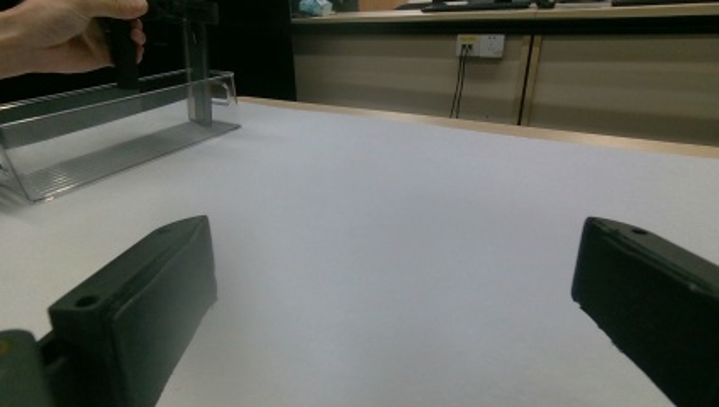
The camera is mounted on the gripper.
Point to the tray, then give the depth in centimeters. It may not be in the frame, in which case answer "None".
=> (111, 156), 38 centimeters
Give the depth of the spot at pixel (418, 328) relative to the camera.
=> 19 centimeters
